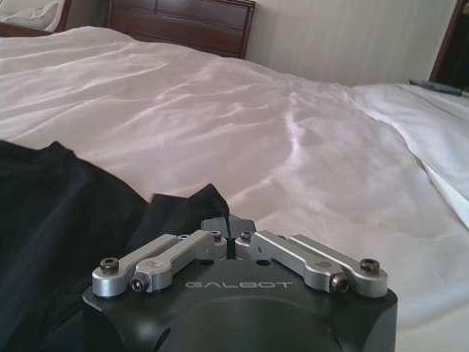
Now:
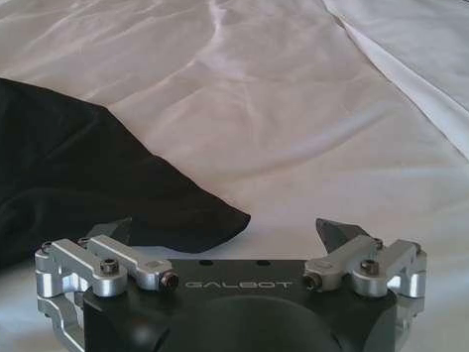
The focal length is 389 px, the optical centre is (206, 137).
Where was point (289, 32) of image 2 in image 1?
[369, 166]
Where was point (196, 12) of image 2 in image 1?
[274, 126]
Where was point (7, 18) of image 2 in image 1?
[99, 99]
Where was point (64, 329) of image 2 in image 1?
out of view
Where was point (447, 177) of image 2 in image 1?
out of view
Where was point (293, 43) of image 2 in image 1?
[373, 180]
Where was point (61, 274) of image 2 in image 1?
out of view
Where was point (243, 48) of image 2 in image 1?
[321, 175]
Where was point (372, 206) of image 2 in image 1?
out of view
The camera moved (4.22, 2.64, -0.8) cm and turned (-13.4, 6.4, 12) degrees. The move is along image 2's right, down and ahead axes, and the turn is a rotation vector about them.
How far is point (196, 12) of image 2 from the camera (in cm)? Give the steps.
Same point in image 1: (274, 126)
Lens distortion: small
Corrected for the turn = (274, 126) rotated by (13.4, -6.4, -12) degrees = (218, 24)
Parallax in x = 218 - 196 = 22 px
Pixels from centre = 218 - 206 = 12 px
Depth = (focal length * move right - pixels from centre * move ahead) / parallax = (389 * 4.22 - 12 * (-0.8)) / 22 = (1641.58 - (-9.6)) / 22 = 1651.18 / 22 = 75.1 cm
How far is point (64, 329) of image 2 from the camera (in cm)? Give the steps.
Same point in image 1: out of view, so can't triangulate
Depth by eye: about 14.5 cm
